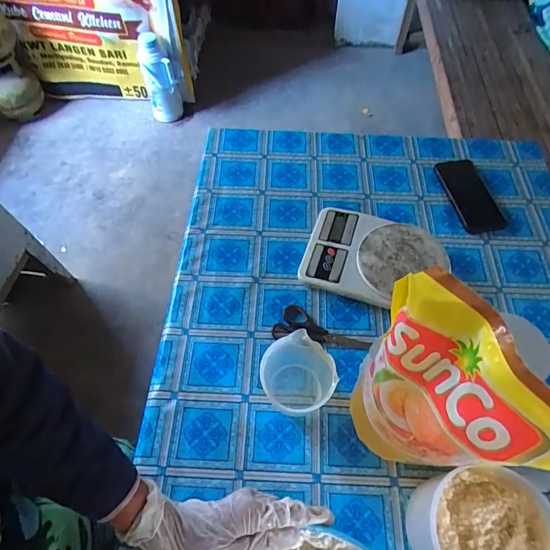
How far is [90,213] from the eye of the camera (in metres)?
1.565

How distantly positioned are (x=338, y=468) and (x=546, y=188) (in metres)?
0.640

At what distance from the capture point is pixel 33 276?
1400mm

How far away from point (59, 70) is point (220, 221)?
169.2 centimetres

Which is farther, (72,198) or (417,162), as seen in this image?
(72,198)

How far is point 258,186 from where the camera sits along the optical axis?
74.2cm

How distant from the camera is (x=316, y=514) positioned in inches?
15.56

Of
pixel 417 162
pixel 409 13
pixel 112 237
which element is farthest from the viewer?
pixel 409 13

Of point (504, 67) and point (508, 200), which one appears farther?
point (504, 67)

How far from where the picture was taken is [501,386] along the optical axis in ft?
1.039

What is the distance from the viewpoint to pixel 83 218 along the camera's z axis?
1.538m

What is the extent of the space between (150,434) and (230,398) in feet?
0.378

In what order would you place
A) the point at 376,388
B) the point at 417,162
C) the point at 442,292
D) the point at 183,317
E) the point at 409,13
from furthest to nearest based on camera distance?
the point at 409,13 → the point at 417,162 → the point at 183,317 → the point at 376,388 → the point at 442,292

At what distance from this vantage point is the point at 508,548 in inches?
15.19

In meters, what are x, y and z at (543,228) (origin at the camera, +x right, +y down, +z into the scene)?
(0.471, -0.082, 0.693)

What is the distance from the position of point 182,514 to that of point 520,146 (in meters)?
0.872

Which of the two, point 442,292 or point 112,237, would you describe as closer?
point 442,292

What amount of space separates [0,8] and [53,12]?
12.05 inches

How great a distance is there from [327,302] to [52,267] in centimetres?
107.8

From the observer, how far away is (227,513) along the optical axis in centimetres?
37.5

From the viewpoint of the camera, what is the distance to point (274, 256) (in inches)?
26.42

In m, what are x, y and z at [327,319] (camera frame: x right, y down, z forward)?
(0.081, 0.069, 0.613)

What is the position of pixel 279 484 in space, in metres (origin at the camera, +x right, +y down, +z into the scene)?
(0.006, 0.266, 0.503)
